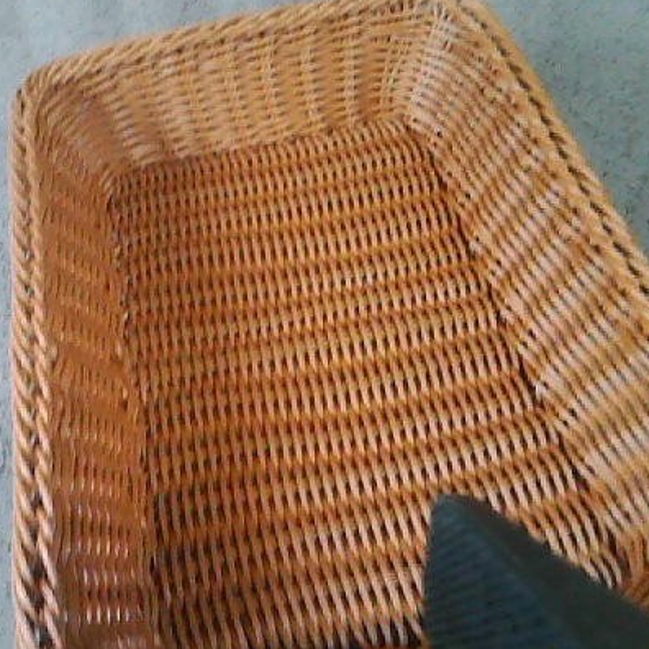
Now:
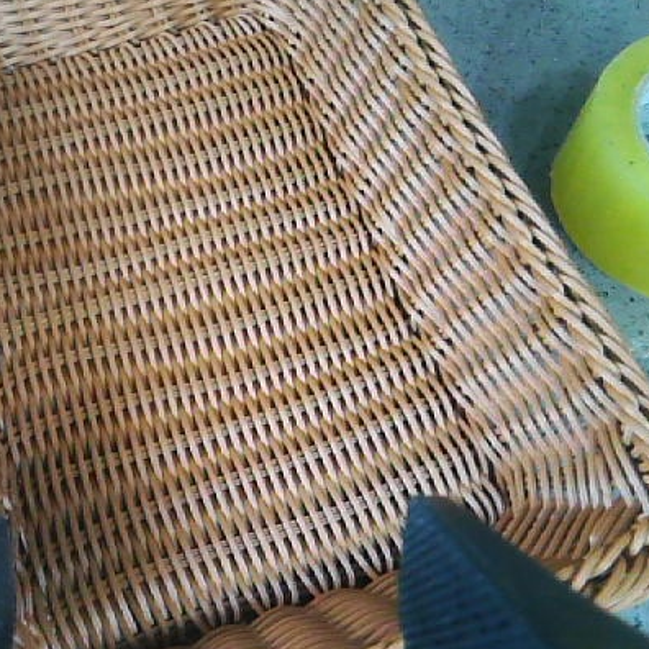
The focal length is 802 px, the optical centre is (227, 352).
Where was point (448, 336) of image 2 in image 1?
[572, 408]
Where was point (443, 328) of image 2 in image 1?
[567, 399]
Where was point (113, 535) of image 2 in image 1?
[235, 563]
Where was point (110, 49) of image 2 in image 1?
[268, 145]
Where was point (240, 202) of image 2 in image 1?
[374, 277]
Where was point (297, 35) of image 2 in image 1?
[438, 134]
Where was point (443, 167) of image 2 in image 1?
[570, 248]
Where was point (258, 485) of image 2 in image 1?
[373, 532]
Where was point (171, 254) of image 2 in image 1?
[307, 319]
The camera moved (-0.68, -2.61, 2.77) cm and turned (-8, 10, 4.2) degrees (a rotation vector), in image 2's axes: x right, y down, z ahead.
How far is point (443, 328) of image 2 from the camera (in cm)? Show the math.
Match in image 1: (567, 399)
Lens distortion: small
Corrected for the turn = (567, 399) rotated by (8, -10, -4.2) degrees = (411, 268)
Disparity in y = 268 - 328 = -60 px
Pixels from centre = 268 - 352 = -84 px
Depth = (focal length × move down - pixels from centre × move ahead) / disparity = (802 × (-2.61) - (-84) × 2.77) / (-60) = (-2093.22 - (-232.68)) / (-60) = -1860.54 / (-60) = 31.0 cm
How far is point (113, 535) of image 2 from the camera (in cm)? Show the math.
Match in image 1: (235, 563)
Lens distortion: small
Corrected for the turn = (235, 563) rotated by (8, -10, -4.2) degrees = (107, 452)
Disparity in y = 452 - 535 = -83 px
Pixels from centre = 452 - 352 = 100 px
Depth = (focal length × move down - pixels from centre × move ahead) / disparity = (802 × (-2.61) - 100 × 2.77) / (-83) = (-2093.22 - 277) / (-83) = -2370.22 / (-83) = 28.6 cm
